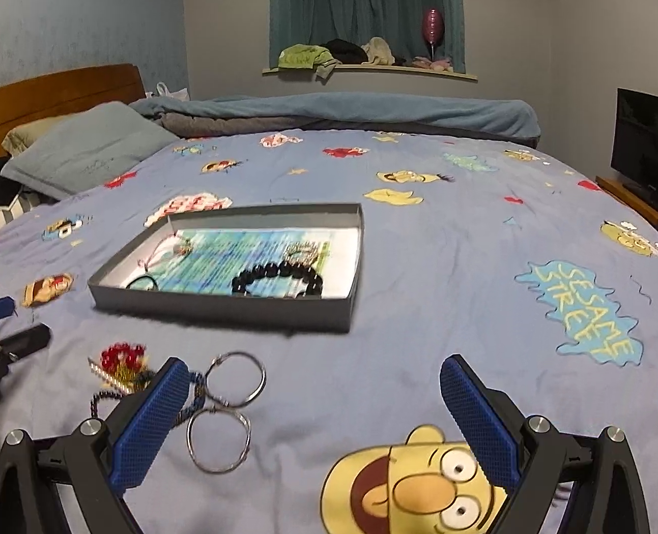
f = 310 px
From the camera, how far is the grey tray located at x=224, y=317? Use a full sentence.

The distance between the camera and the grey tray located at x=224, y=317 comes out to 255 mm.

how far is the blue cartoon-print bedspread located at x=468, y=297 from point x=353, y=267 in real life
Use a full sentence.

As the crow flies, point x=353, y=267 to the blue cartoon-print bedspread located at x=468, y=297 is 121 mm.

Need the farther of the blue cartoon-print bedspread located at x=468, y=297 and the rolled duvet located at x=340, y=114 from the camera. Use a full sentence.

Between the blue cartoon-print bedspread located at x=468, y=297 and the rolled duvet located at x=340, y=114, the one lying at greater depth is the rolled duvet.

